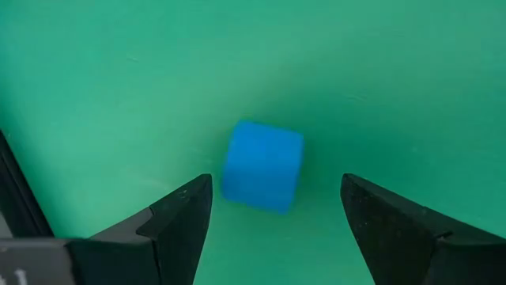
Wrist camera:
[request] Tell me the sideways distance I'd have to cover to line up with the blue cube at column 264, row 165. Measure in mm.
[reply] Looks like 6 millimeters to the left.
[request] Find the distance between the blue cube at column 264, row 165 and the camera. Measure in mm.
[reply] Roughly 107 millimeters from the viewpoint.
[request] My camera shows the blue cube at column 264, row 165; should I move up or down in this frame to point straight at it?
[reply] Go up.
